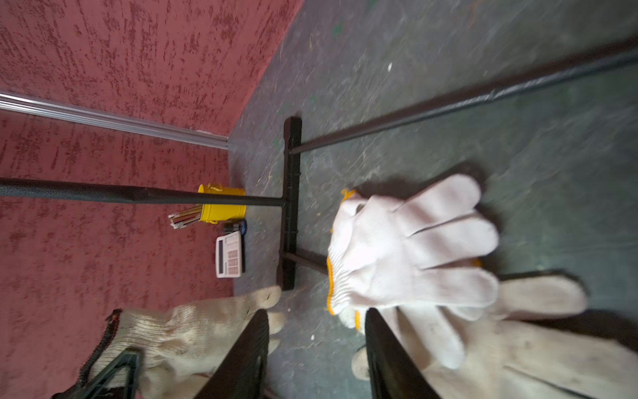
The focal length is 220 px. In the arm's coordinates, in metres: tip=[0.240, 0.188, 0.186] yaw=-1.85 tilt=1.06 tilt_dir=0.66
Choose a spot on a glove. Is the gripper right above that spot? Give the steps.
Glove: at (526, 360)
Going straight down, the gripper lands at: (464, 273)
Gap right in the image: about 0.032 m
Gap up in the image: about -0.049 m
Image right, in the arm's axes = (cos(yaw), sin(yaw)) = (cos(-1.85), sin(-1.85)) = (-0.276, -0.961)
Image up, in the arm's axes = (-sin(yaw), cos(yaw)) = (0.961, -0.276)
Move = gap right * image right + gap up * image up = 0.032 * (-0.276, -0.961) + (-0.049) * (0.961, -0.276) = (-0.056, -0.017) m
Goal = tip + move = (0.240, 0.188) + (-0.056, -0.017) = (0.184, 0.171) m
Length of the move = sqrt((-0.056)^2 + (-0.017)^2) = 0.059 m
Lined up (within 0.02 m)? 0.059 >= 0.02, so no
